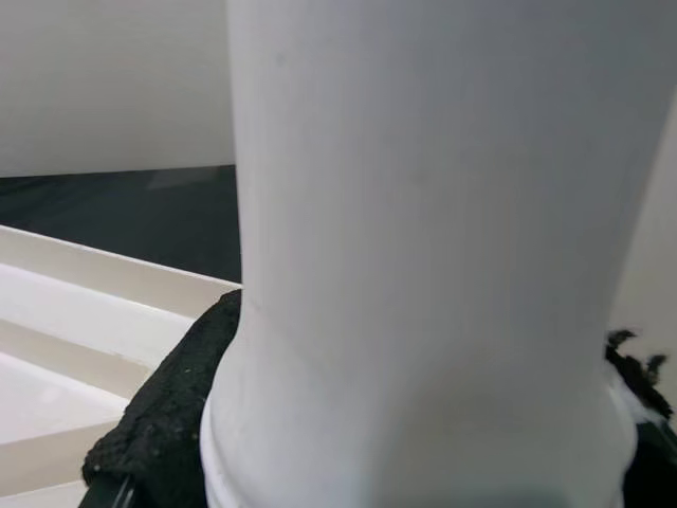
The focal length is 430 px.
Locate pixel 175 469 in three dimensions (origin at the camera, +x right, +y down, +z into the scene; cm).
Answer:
(-2.2, 2.9, 5.7)

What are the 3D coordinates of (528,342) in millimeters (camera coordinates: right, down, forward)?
(30, 14, 71)

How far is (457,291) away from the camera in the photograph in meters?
0.068

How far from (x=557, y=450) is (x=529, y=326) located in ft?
0.063

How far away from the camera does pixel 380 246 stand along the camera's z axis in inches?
2.70

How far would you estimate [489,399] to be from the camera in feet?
0.207

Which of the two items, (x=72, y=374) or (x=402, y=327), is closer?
(x=402, y=327)

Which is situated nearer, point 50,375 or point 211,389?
point 211,389

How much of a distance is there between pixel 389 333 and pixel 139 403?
42 mm

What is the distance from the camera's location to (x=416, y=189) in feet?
0.207

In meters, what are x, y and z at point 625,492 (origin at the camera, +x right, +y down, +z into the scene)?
(0.041, 0.035, 0.063)

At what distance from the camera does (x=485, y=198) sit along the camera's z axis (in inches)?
2.51

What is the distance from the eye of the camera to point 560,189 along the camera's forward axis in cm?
7.5

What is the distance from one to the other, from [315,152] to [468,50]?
30 millimetres

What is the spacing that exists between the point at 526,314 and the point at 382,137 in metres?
0.038

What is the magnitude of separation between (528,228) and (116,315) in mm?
218

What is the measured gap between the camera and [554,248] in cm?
7.9

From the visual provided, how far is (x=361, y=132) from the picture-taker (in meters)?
0.065

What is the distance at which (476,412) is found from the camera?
61 mm
